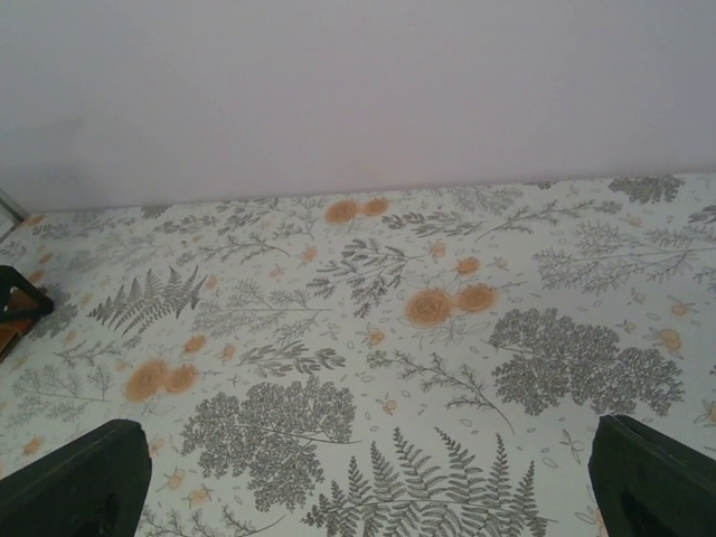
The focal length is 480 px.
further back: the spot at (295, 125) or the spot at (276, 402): spot at (295, 125)
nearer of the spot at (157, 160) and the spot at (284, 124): spot at (284, 124)
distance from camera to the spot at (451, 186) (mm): 515
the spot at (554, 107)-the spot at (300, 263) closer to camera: spot at (554, 107)
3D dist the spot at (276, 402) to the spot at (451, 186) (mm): 285
